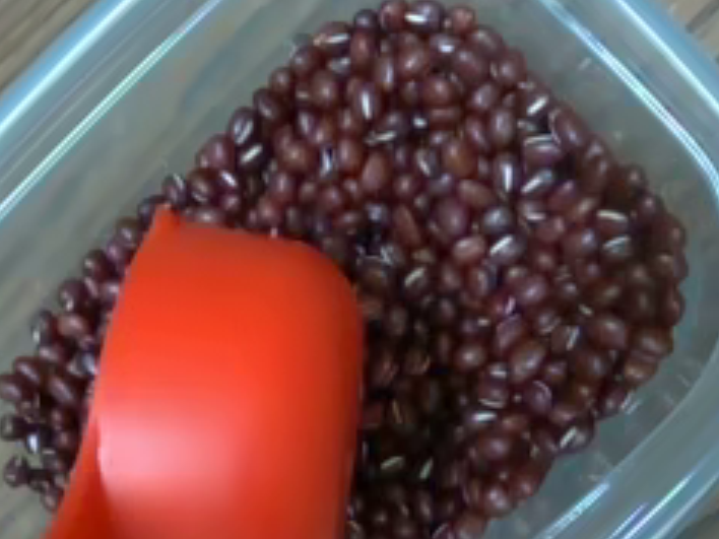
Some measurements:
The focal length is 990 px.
By my estimate, point x=123, y=458 is 138 mm from the camera.
In the real scene, point x=650, y=263 and point x=226, y=293 are separated by 73 mm, point to point.
The z-distance from the camera to point x=226, y=293 is 154 mm.
